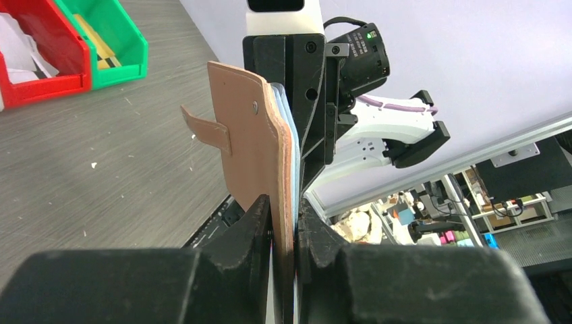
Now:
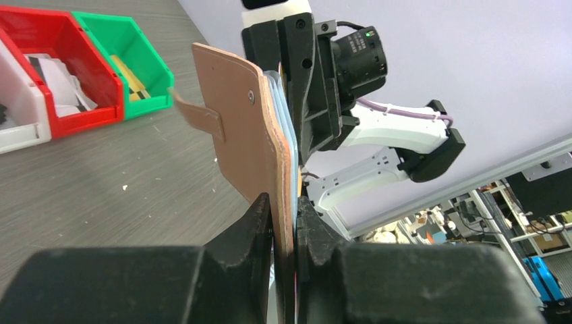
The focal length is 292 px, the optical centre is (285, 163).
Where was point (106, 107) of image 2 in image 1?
[71, 75]
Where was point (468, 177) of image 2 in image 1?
[442, 162]
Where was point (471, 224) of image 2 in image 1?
[439, 206]
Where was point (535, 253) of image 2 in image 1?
[488, 230]
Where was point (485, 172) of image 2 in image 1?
[459, 158]
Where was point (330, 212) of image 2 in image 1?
[309, 195]
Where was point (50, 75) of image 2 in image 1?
[1, 32]
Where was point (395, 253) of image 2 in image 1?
on the gripper
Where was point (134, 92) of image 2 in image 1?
[102, 59]
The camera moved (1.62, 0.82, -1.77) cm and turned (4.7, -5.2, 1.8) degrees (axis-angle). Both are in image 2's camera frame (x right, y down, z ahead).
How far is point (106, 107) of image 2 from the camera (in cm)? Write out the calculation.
Same point in image 1: (71, 75)
Lens distortion: small
Without the rotation = (71, 75) rotated by (-4.7, 5.2, -1.8) degrees = (111, 111)
Disparity in x = 111 - 106 = 5 px, too small to triangulate
Estimated depth ~ 47.4 cm
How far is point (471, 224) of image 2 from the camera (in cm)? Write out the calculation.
Same point in image 1: (439, 206)
Lens distortion: small
Without the rotation = (439, 206) rotated by (-4.7, 5.2, -1.8) degrees = (479, 228)
Disparity in x = 479 - 471 = 8 px, too small to triangulate
Estimated depth ~ 97.2 cm
